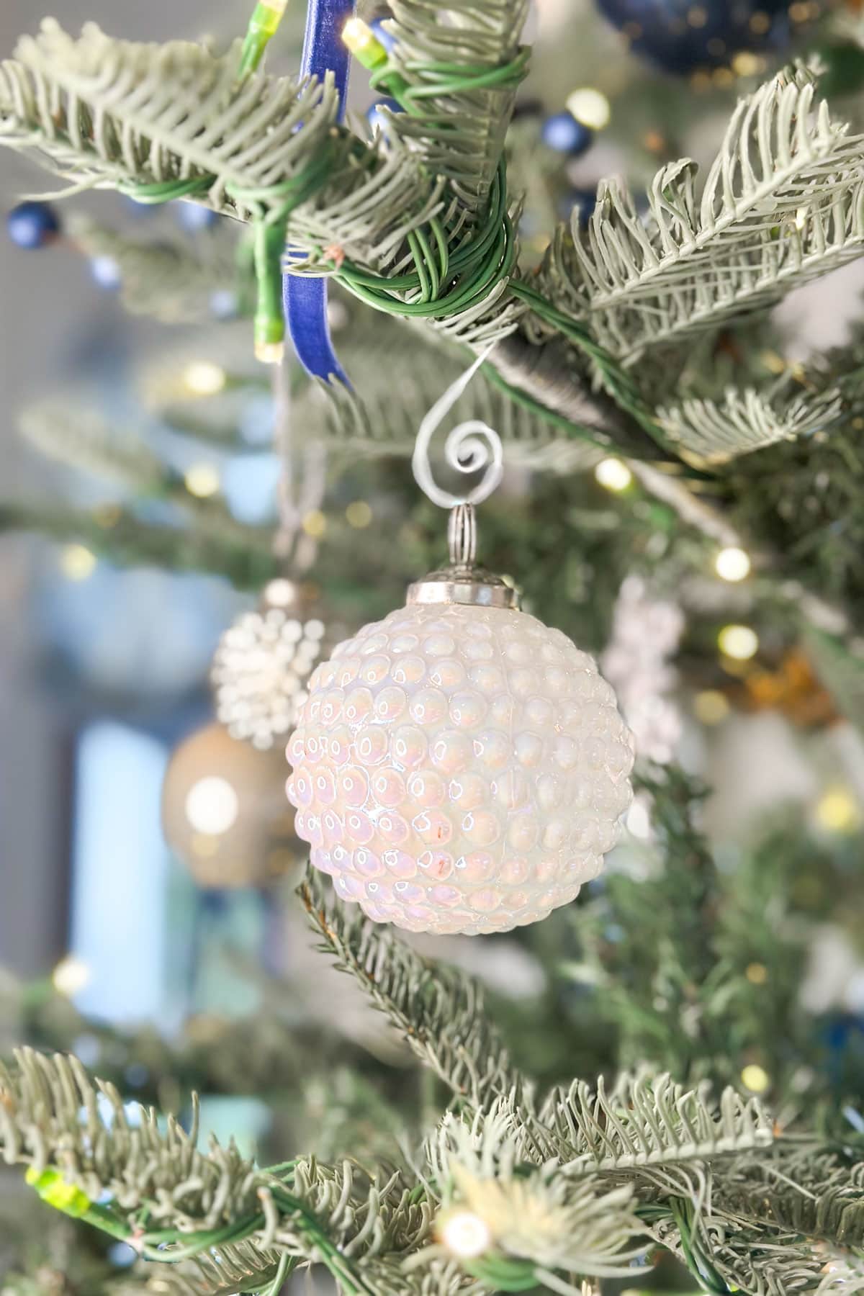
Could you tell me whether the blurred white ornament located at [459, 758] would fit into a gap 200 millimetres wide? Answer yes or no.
yes

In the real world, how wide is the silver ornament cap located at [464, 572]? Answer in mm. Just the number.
24

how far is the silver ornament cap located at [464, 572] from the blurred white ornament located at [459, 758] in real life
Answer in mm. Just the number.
57

